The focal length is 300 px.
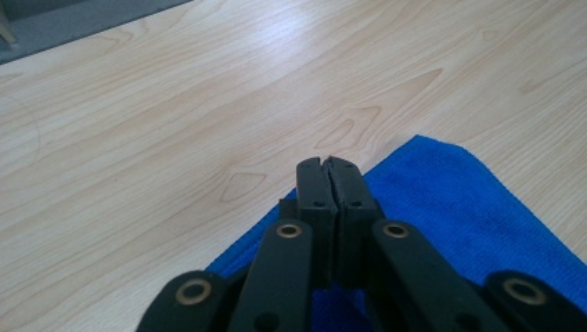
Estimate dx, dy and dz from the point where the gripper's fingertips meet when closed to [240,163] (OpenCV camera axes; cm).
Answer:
(-4.4, -0.9, 7.7)

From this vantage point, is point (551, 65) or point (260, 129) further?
point (551, 65)

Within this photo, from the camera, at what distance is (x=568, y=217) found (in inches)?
7.24

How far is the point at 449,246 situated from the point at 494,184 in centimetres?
5.4

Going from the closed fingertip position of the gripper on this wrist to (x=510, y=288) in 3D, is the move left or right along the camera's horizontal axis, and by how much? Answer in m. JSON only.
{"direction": "right", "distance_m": 0.033}

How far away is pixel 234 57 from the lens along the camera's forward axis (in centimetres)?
23.8

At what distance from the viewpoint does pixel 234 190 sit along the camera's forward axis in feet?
0.595

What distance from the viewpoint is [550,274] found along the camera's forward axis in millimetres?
157

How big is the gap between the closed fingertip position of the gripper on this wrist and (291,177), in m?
0.075

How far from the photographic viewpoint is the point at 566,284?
152mm

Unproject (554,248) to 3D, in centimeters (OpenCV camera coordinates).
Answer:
(14.5, 4.6, 16.6)

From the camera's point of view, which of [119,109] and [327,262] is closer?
[327,262]

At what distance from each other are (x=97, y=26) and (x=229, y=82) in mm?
1206

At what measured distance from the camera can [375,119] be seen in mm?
214

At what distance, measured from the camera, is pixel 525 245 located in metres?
0.167

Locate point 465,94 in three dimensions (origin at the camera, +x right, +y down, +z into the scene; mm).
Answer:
(133, -55, 232)

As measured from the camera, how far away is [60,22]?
3.644ft

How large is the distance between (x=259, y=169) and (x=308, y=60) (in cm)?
10.7

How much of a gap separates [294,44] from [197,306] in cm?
23.3

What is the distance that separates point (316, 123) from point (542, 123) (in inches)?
6.64

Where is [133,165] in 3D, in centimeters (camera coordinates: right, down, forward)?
(-10.0, 0.0, 18.6)

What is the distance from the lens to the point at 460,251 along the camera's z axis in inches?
6.54

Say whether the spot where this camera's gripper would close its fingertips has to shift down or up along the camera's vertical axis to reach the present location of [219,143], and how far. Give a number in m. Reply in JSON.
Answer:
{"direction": "up", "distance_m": 0.022}

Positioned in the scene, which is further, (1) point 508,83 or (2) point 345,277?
(1) point 508,83

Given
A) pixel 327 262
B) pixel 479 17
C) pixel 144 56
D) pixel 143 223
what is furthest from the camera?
pixel 479 17

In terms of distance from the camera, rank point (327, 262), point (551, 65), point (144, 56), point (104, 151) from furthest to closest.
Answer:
point (551, 65)
point (144, 56)
point (104, 151)
point (327, 262)
